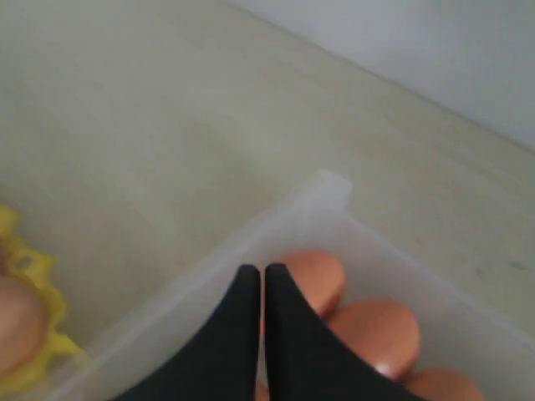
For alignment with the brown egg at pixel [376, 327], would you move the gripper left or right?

Right.

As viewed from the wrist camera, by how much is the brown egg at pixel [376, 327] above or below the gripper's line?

Down: 6.3 centimeters.

